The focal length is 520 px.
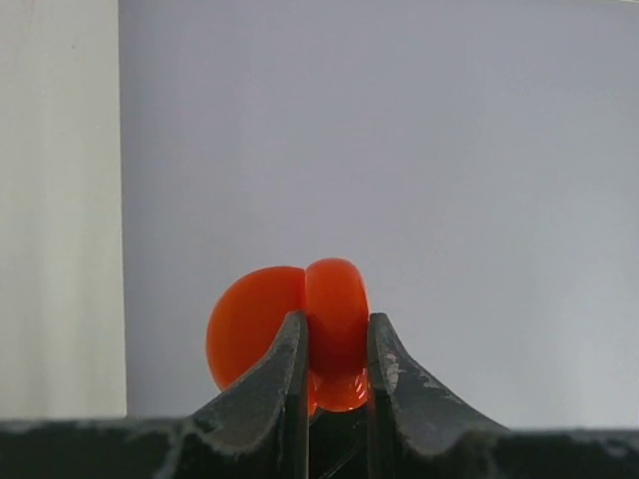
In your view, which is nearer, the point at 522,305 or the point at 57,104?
the point at 57,104

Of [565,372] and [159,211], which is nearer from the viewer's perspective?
[159,211]

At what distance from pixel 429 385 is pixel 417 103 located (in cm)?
80.1

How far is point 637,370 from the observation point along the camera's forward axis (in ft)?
3.11

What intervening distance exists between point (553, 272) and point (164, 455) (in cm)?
97.4

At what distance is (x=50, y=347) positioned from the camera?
0.47m

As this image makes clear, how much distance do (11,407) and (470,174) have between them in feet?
2.36

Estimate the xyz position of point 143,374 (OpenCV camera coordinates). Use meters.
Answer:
(-0.274, 0.210, 0.810)

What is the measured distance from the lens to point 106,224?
0.65 meters

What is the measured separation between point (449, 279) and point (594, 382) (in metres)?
0.37

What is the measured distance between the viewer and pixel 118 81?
0.70 meters

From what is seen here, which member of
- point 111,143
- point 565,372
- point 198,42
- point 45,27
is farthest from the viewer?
point 565,372

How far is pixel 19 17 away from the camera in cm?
41.2

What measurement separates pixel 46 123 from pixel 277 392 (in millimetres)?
459

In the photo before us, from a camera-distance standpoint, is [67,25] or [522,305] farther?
[522,305]

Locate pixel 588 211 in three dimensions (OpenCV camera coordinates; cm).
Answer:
(48.6, -5.0, 90.4)

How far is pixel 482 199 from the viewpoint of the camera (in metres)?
0.87

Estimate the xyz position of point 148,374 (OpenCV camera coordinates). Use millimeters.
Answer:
(-266, 211, 811)

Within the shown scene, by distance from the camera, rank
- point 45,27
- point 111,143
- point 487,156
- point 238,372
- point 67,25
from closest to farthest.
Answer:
point 238,372, point 45,27, point 67,25, point 111,143, point 487,156

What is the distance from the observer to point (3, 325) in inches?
15.02

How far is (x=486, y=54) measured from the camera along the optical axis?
0.85m

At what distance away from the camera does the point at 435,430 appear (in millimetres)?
69

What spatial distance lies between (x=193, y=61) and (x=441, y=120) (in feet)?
1.31
